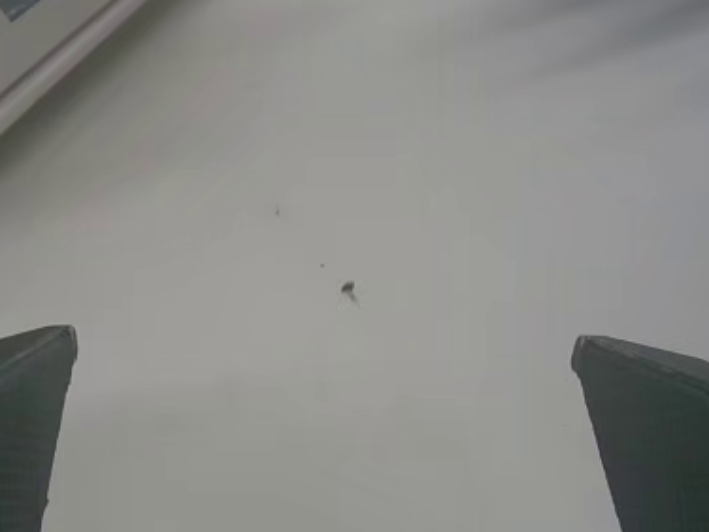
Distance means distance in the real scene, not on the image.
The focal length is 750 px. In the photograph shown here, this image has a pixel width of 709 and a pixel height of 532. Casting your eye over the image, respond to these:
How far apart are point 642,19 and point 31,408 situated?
29.8cm

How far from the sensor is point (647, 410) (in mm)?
87

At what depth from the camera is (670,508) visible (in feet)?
0.267

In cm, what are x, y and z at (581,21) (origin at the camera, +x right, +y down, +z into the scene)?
(8.9, -9.7, 31.2)

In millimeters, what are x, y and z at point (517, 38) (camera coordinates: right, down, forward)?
(63, -89, 304)

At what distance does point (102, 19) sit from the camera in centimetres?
27.1

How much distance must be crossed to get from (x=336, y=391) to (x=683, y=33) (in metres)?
0.215

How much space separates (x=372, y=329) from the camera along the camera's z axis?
20.1 cm

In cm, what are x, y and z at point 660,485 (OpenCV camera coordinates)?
(3.4, 2.4, 8.4)

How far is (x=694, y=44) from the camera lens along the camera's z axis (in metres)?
0.299

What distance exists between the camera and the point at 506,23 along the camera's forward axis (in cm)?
31.3

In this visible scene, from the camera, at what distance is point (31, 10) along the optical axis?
0.239 metres

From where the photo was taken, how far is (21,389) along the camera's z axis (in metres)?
0.078

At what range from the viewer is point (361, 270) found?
0.218m
